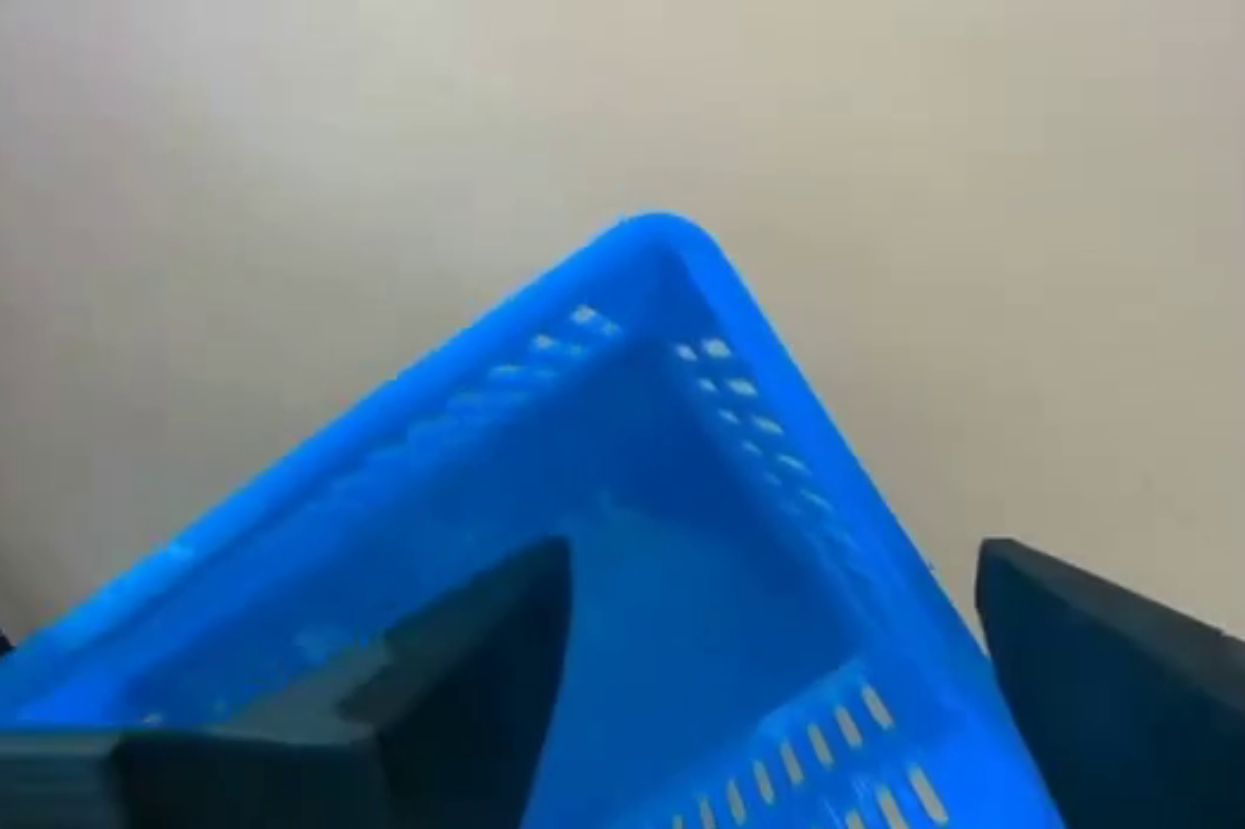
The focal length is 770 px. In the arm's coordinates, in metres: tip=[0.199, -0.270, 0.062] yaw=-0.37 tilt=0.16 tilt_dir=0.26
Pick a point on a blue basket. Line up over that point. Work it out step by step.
Blue basket: pixel (609, 547)
Going straight down, the gripper lands at: (727, 471)
Gap right in the picture: about -0.024 m
Gap up in the picture: about -0.015 m
Picture right, in the arm's axes = (cos(yaw), sin(yaw)) = (cos(-0.37), sin(-0.37)) = (0.932, -0.362)
Picture up, in the arm's axes = (-sin(yaw), cos(yaw)) = (0.362, 0.932)
Move = gap right * picture right + gap up * picture up = -0.024 * (0.932, -0.362) + (-0.015) * (0.362, 0.932) = (-0.028, -0.005) m
Goal = tip + move = (0.199, -0.270) + (-0.028, -0.005) = (0.171, -0.275) m
Length of the move = sqrt((-0.028)^2 + (-0.005)^2) = 0.028 m
Lined up already (within 0.02 m)? 0.028 >= 0.02, so no
